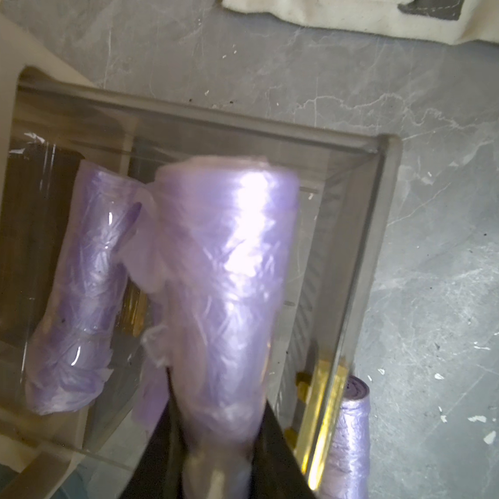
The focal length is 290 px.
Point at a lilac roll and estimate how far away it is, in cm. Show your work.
Position in the image: (69, 347)
Endpoints: (59, 411), (103, 168)
Span in the image = √((103 − 59)² + (411 − 168)²) = 247 px
Physical span ≈ 10.3 cm
Depth = focal length × physical span / span in the image = 290 × 10.3 / 247 = 12.1 cm
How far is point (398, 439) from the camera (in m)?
0.214
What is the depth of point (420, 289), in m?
0.207
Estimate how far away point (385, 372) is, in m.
0.214
